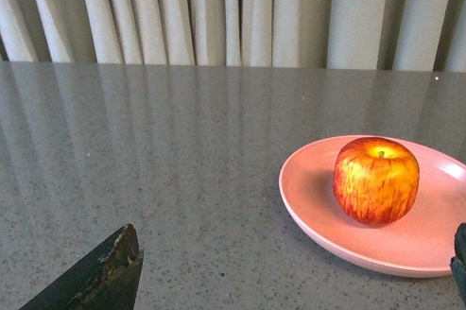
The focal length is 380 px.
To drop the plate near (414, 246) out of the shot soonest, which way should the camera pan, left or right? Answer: left
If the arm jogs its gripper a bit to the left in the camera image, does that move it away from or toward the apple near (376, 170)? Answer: away from
